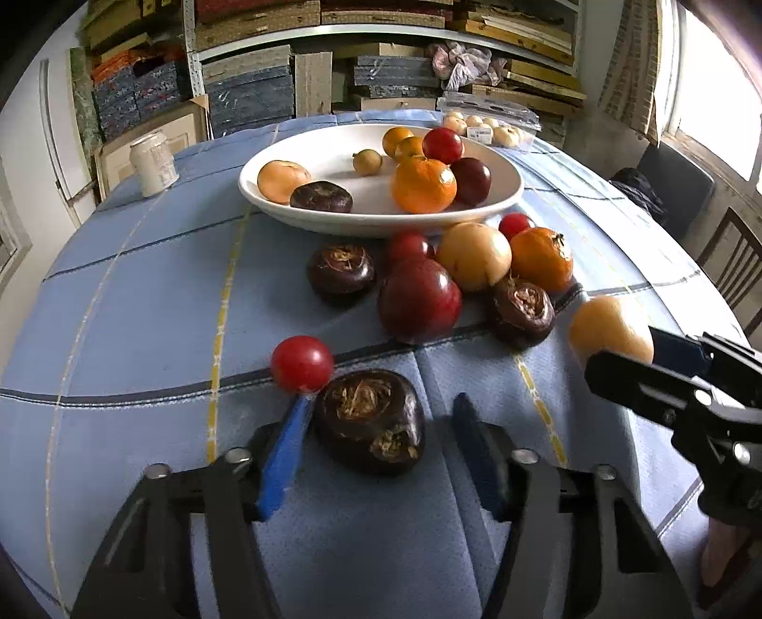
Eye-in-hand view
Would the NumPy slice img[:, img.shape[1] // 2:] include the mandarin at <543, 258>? Yes
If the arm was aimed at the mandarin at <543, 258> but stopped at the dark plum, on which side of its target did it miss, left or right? Left
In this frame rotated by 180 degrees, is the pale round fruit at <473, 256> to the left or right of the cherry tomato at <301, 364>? Left
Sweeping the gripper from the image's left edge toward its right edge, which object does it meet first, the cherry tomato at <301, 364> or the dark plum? The cherry tomato
